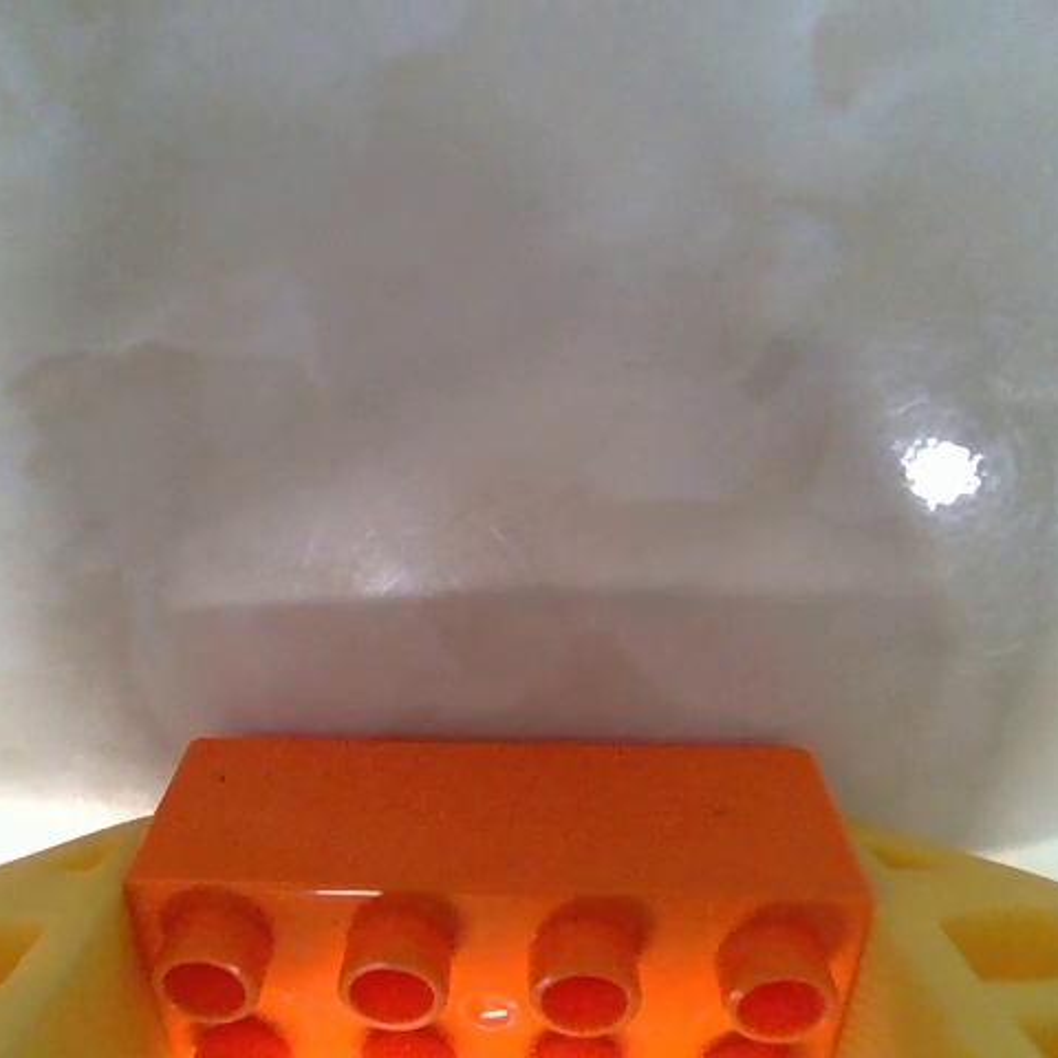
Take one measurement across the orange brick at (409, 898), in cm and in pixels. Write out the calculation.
Real span ≈ 6.3 cm
Edges: (128, 898), (869, 898)
Span in pixels = 869 - 128 = 741 px
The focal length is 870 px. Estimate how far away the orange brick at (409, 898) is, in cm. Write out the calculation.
Distance = focal length · real span / span in pixels = 870 · 6.3 / 741 = 7.4 cm
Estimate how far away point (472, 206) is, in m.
0.068
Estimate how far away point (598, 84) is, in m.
0.063
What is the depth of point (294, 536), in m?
0.083
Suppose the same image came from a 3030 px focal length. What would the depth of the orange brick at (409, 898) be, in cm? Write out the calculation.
Distance = focal length · real span / span in pixels = 3030 · 6.3 / 741 = 25.8 cm
